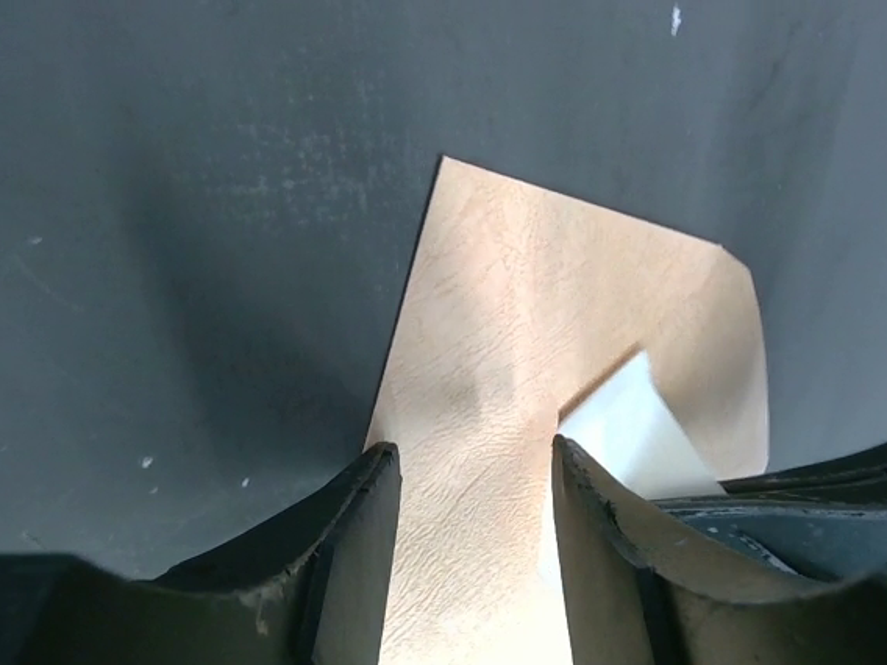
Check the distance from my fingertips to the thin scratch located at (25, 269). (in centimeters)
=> From the fingertips, the distance to the thin scratch located at (25, 269) comes to 9.6cm.
